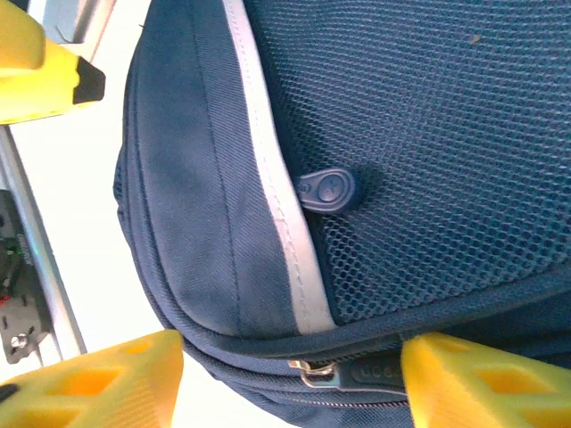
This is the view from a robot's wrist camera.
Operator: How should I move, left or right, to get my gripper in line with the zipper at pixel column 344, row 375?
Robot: right
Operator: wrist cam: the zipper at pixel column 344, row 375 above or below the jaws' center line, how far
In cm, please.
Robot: down by 0.9 cm
